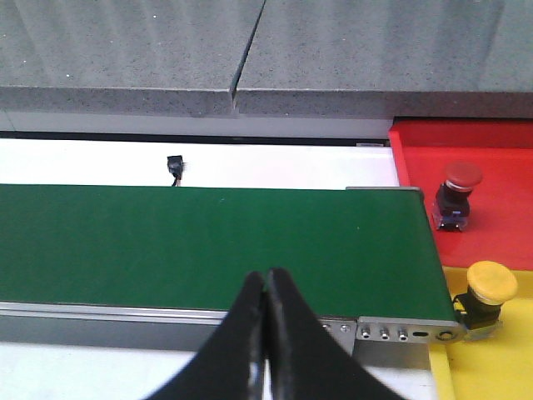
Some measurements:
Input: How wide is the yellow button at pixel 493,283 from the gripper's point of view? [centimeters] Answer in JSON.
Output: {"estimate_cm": 3.6}
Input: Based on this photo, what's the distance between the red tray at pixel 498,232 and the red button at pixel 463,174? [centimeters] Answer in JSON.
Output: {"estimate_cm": 9.3}
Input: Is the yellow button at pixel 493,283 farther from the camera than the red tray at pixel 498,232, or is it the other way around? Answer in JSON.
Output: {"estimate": "red tray"}
